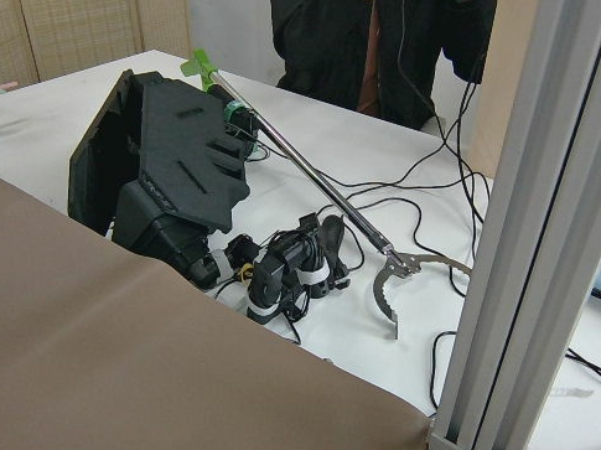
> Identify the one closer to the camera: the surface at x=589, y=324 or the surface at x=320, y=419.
The surface at x=320, y=419.
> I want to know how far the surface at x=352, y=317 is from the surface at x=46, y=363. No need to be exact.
Approximately 14 inches.
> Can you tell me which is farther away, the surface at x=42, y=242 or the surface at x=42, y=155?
The surface at x=42, y=155.
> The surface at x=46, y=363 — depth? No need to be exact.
Approximately 19 inches.
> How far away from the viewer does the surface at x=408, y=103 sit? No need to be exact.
Approximately 54 inches.
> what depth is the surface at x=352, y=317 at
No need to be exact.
Approximately 27 inches.
